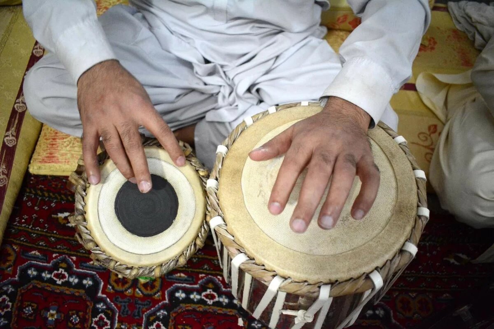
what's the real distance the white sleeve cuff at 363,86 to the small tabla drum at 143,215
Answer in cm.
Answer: roughly 33.7cm
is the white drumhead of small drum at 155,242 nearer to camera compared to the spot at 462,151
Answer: yes
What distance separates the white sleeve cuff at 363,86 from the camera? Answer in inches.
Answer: roughly 24.0in
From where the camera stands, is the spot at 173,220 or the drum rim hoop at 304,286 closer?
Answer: the drum rim hoop at 304,286
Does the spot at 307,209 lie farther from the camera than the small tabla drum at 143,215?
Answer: no
